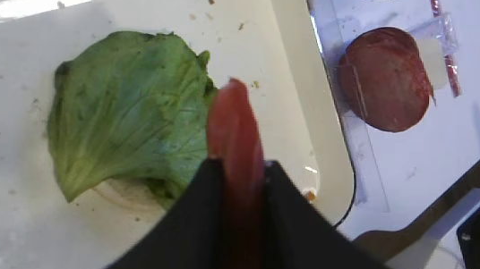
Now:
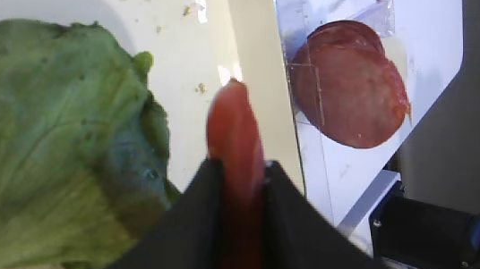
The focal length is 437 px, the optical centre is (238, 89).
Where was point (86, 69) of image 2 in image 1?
[165, 61]
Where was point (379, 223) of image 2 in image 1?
[468, 237]
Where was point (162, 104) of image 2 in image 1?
hidden
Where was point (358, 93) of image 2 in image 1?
[388, 82]
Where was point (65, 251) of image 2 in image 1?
[150, 170]
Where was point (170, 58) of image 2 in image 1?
[229, 60]
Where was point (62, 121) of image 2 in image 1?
[149, 92]
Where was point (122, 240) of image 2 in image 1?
[187, 171]
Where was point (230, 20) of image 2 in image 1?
[279, 32]
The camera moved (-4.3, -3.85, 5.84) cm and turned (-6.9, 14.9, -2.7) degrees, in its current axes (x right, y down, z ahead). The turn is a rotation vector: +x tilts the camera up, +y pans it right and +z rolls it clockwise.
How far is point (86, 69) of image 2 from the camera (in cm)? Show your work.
In image 1: (165, 61)
Lens distortion: small
Corrected for the turn = (165, 61) rotated by (6.9, -14.9, 2.7) degrees = (40, -4)
Shift in y = -4 − 69 = -73 px
Pixels from centre = -4 − 89 = -93 px
Depth = (focal length × move down − pixels from centre × move ahead) / shift = (437 × (-3.85) − (-93) × 5.84) / (-73) = (-1682.45 − (-543.12)) / (-73) = -1139.33 / (-73) = 15.6 cm
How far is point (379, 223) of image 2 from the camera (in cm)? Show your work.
In image 1: (468, 237)
Lens distortion: small
Corrected for the turn = (468, 237) rotated by (6.9, -14.9, 2.7) degrees = (328, 177)
Shift in x = 328 − 379 = -51 px
Pixels from centre = 328 − 238 = 90 px
Depth = (focal length × move right − pixels from centre × move ahead) / shift = (437 × (-4.3) − 90 × 5.84) / (-51) = (-1879.1 − 525.6) / (-51) = -2404.7 / (-51) = 47.2 cm
